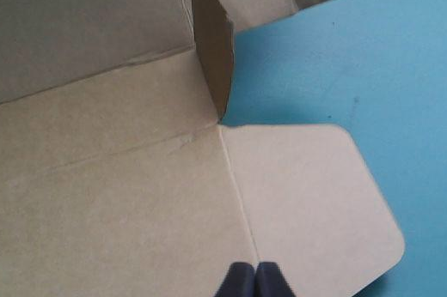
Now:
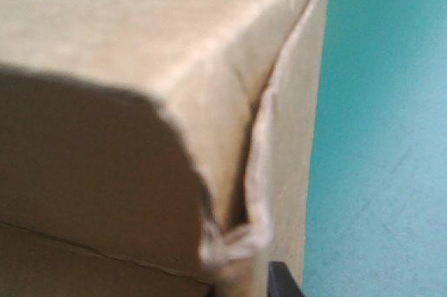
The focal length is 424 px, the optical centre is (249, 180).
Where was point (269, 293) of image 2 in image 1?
on the gripper
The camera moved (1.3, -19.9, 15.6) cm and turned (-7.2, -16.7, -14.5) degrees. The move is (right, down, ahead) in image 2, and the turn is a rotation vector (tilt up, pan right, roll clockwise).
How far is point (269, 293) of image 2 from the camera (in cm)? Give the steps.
Match in image 1: it moves with the camera, so can't triangulate
Depth ≈ 9.9 cm
